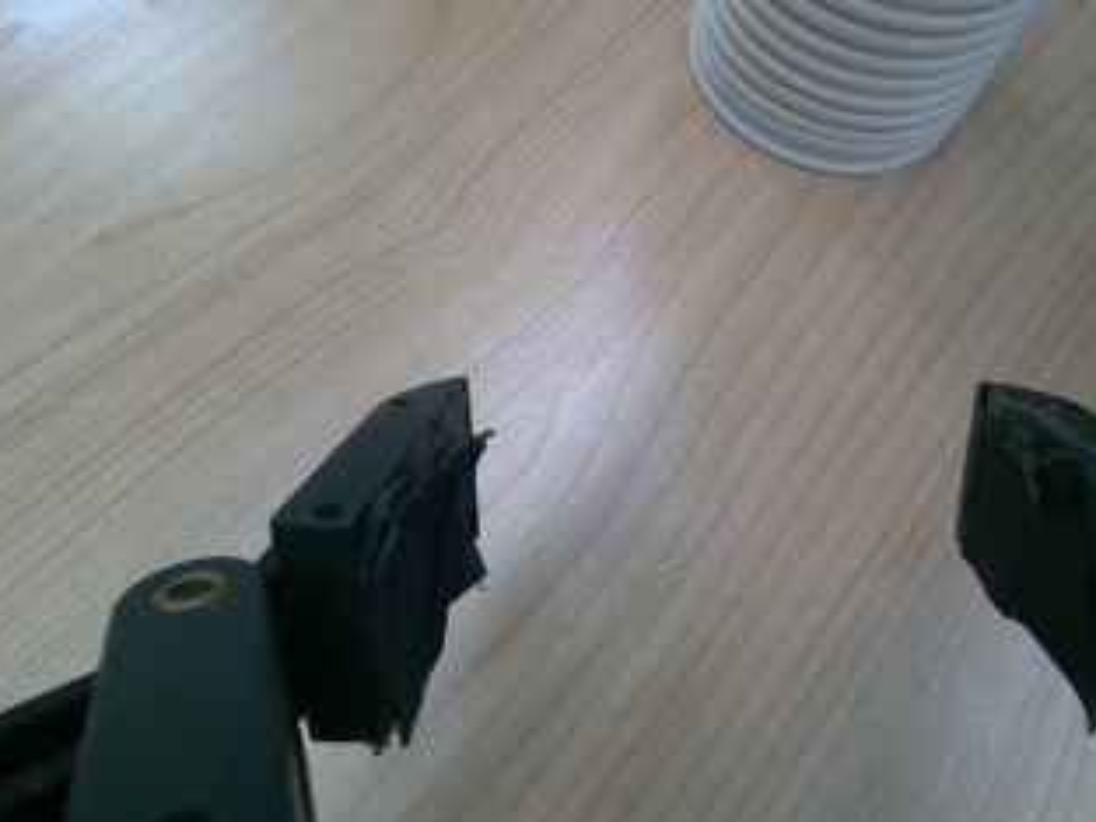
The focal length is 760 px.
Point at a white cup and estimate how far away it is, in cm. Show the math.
Location: (842, 78)
Endpoints: (702, 87), (982, 87)
Size in pixels = 982 - 702 = 280 px
Physical size ~ 6.3 cm
Distance from the camera = focal length * physical size / size in pixels = 760 * 6.3 / 280 = 17.1 cm
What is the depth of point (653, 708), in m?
0.14
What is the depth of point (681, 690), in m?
0.14
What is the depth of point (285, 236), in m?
0.16
